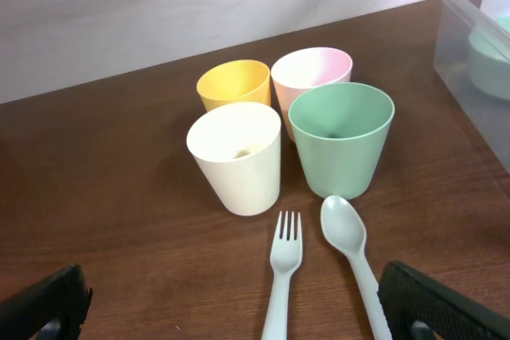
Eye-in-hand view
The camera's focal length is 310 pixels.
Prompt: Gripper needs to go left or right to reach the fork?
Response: right

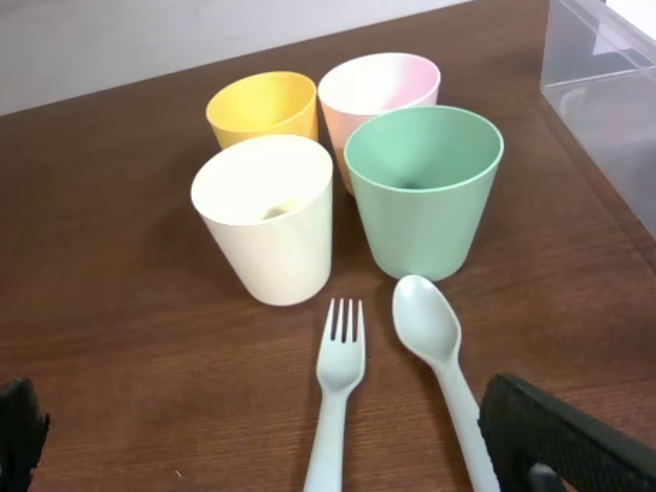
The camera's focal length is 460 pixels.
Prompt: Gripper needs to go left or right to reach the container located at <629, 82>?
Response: right

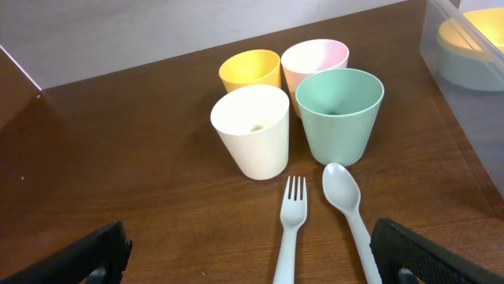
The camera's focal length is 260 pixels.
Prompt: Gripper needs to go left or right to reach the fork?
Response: right

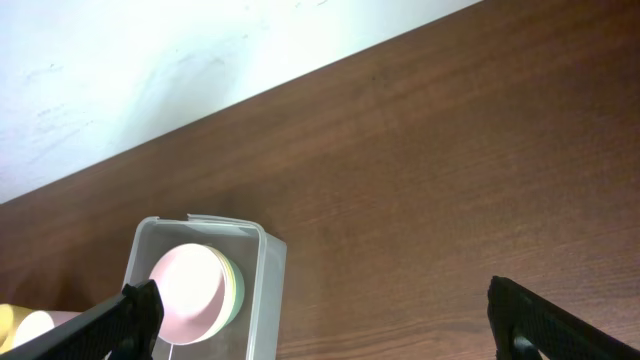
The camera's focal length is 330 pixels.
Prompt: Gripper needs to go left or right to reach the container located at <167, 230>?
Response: left

